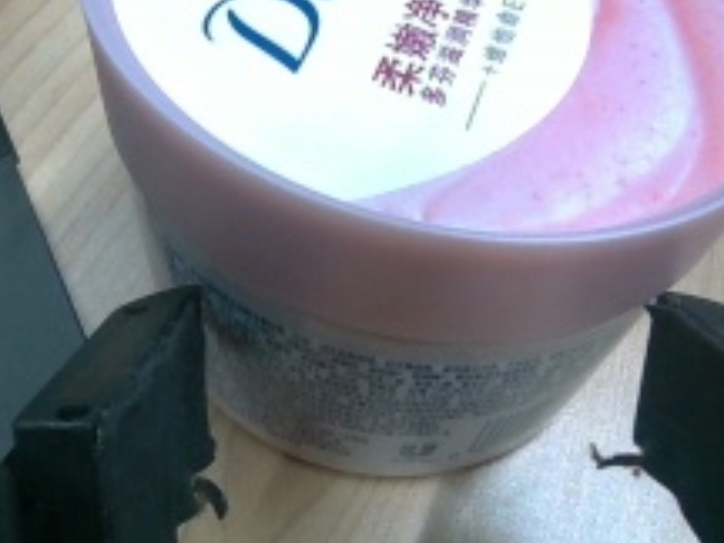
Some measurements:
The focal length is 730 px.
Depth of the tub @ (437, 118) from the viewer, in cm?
approx. 7.0 centimeters
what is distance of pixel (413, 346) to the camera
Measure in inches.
approx. 3.4 inches
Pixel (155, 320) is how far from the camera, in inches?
approx. 3.3 inches
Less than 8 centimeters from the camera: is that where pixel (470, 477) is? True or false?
false
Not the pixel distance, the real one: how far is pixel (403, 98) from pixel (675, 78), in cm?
approx. 2.9 centimeters
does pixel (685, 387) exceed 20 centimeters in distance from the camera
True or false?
false
